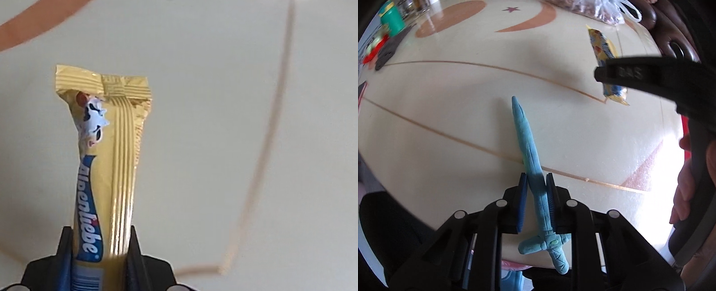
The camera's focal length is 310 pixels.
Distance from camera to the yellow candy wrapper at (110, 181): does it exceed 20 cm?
no
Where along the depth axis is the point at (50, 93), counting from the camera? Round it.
17 cm
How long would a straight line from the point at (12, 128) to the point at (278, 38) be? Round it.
20 cm
